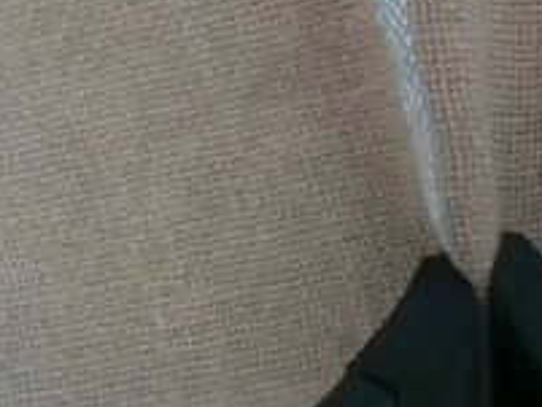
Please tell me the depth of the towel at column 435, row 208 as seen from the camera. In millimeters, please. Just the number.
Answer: 105
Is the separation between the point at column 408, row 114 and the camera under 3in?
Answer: no
